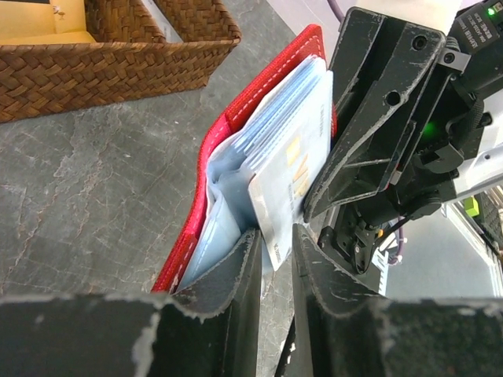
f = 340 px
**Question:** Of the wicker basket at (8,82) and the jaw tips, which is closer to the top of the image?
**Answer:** The wicker basket at (8,82).

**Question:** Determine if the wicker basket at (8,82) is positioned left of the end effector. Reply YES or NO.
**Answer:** YES.

